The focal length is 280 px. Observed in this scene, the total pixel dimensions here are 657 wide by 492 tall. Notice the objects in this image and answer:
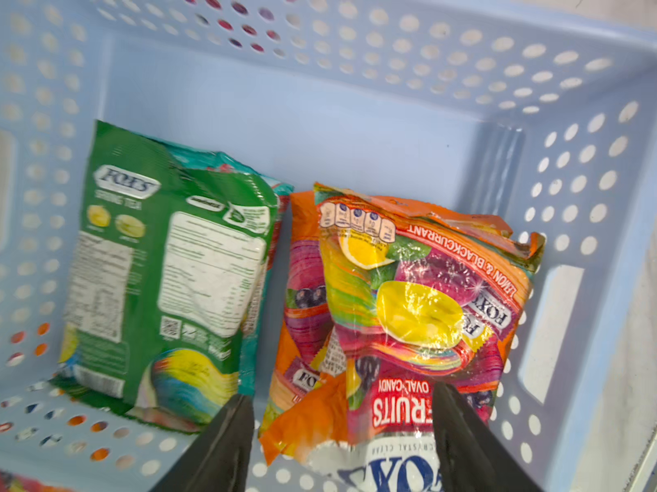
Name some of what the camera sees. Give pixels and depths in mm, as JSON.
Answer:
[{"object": "pale blue basket", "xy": [345, 51], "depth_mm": 155}]

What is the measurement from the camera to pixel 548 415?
0.451 ft

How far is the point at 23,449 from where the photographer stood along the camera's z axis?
14.5 cm

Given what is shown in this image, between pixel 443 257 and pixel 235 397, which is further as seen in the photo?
pixel 443 257

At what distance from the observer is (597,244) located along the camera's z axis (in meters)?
0.130

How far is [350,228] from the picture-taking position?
0.123 m

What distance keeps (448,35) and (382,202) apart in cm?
7.6

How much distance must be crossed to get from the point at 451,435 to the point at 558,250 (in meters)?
0.127

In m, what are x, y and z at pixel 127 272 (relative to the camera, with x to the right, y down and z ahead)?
(-0.118, 0.015, 0.160)

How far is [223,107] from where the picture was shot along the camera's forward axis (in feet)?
0.634

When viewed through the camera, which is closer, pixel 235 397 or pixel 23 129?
pixel 235 397

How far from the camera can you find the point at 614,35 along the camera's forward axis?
0.107 meters

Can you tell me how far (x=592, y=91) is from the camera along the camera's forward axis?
13.7 centimetres

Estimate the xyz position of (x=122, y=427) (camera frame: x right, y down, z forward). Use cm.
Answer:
(-12.4, 10.2, 16.4)

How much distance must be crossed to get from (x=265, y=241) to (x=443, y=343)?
0.334ft

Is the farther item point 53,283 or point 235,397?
point 53,283

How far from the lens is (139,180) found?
0.154 metres

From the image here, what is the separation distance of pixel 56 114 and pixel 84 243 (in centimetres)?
7.3
